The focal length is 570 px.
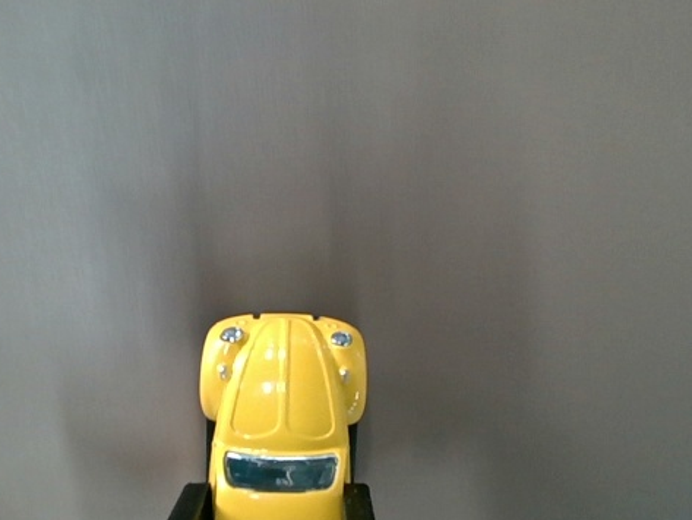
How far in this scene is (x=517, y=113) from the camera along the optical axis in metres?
0.186

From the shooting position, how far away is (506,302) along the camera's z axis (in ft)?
0.622

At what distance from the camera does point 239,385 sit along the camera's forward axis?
0.142 metres

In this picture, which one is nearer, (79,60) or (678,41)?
(79,60)

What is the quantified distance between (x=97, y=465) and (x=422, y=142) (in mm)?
142

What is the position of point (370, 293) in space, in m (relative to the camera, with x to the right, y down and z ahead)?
(0.008, 0.011, 0.180)

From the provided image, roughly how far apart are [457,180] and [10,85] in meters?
0.134

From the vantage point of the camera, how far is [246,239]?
17.1cm

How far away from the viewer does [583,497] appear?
20.1 centimetres

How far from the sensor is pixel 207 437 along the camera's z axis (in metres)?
0.164

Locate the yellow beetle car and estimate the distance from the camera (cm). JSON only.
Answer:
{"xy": [281, 484], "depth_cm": 13.6}

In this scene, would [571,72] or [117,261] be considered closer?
[117,261]

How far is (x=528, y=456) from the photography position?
195 millimetres

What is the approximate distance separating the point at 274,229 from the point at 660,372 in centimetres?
14.4

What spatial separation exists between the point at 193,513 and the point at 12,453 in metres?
0.068

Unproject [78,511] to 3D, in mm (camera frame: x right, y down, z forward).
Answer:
(-83, 78, 166)

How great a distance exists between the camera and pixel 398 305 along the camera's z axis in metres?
0.182

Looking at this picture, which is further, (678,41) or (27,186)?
(678,41)
